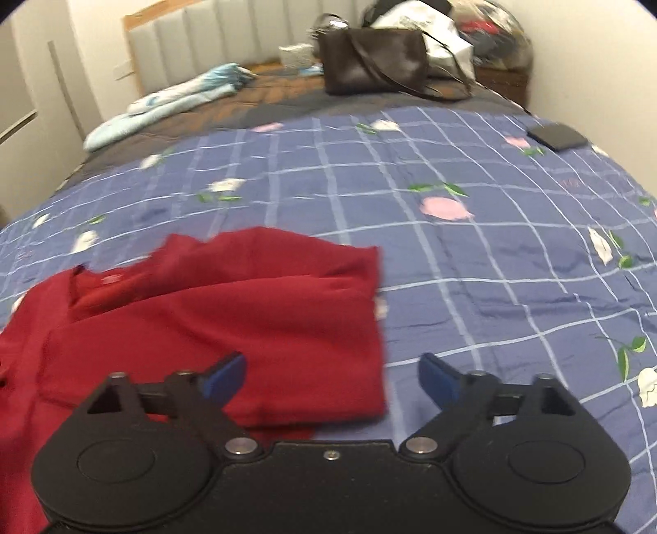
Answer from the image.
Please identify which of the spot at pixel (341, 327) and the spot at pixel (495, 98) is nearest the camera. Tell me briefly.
The spot at pixel (341, 327), by the look of it.
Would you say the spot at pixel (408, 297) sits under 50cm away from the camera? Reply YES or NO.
YES
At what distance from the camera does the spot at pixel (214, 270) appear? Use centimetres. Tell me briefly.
It's about 25.7cm away.
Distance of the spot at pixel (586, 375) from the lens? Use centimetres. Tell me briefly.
Roughly 17.4cm.
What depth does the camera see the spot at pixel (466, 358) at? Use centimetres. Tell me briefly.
I'd say 20.6cm.
